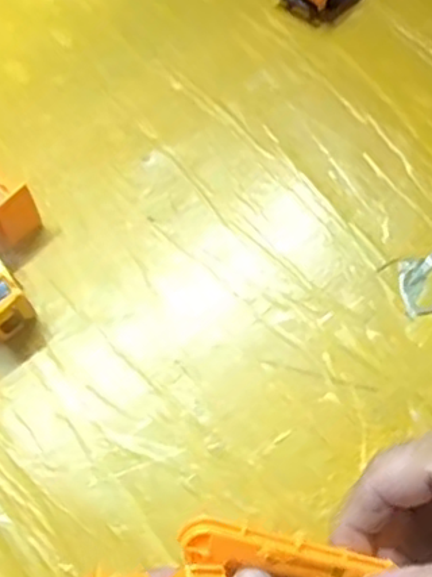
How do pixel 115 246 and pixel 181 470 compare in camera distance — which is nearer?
pixel 181 470

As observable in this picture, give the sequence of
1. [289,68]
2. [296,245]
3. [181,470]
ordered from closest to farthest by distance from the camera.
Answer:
[181,470], [296,245], [289,68]

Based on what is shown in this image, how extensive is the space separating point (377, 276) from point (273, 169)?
86mm

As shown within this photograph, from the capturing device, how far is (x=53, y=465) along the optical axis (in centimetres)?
38.4

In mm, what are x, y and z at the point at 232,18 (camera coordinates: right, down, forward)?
(11, -160, 506)

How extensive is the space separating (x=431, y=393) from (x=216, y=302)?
0.119m

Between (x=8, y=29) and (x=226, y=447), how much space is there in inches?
11.78

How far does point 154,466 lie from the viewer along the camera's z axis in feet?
1.249

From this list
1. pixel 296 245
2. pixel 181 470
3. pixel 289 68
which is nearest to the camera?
pixel 181 470

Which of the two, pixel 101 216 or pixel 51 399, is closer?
pixel 51 399

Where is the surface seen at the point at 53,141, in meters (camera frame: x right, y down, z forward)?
(-0.093, -0.082, 0.475)

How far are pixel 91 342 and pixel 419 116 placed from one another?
22.2 centimetres

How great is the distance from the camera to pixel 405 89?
468mm

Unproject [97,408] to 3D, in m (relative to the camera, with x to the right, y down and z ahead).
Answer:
(-0.059, 0.061, 0.395)

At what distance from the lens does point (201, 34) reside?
502 mm

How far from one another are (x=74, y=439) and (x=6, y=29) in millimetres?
269

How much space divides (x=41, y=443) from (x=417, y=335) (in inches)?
7.79

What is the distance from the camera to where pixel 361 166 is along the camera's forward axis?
447mm

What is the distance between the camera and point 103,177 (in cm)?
46.0

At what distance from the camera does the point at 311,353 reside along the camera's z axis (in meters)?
0.402

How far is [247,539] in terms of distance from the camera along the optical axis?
0.269 m

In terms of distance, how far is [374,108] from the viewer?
46.4cm

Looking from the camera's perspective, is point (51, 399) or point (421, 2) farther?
point (421, 2)
